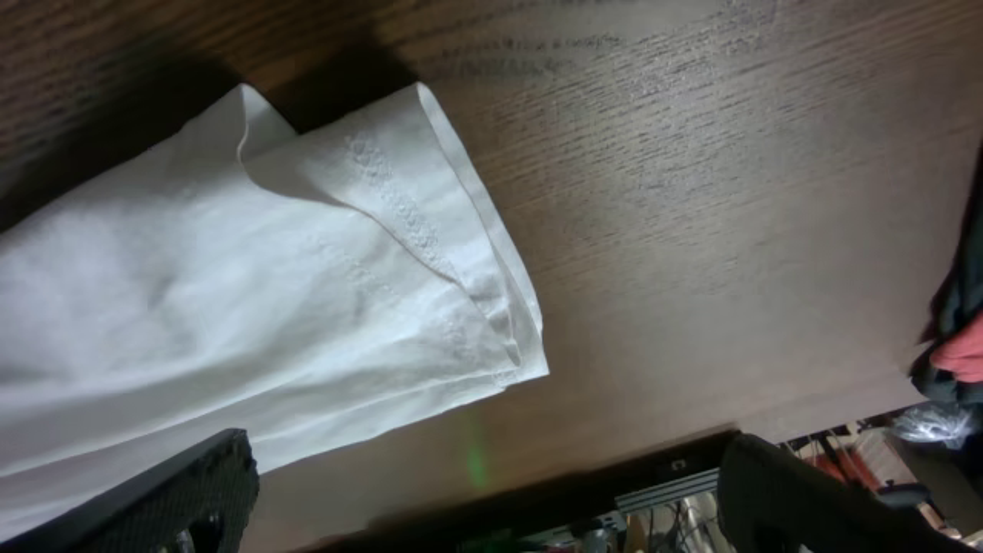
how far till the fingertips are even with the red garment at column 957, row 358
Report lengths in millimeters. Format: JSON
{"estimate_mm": 165}
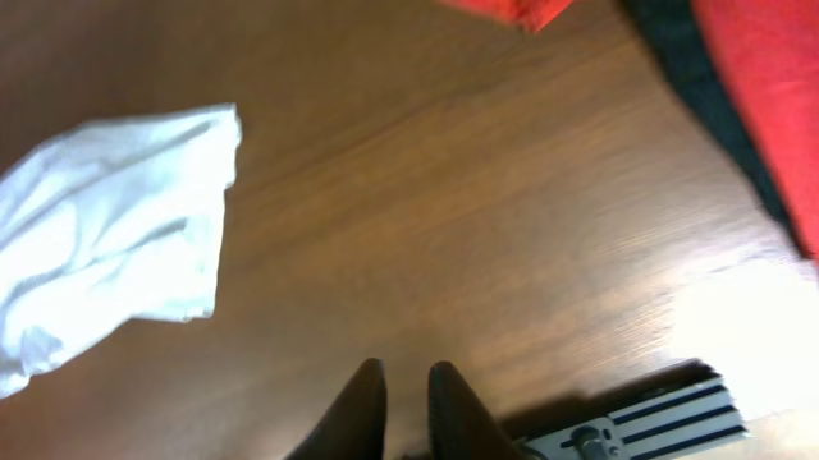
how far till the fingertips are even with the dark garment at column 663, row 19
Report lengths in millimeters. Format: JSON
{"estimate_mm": 324}
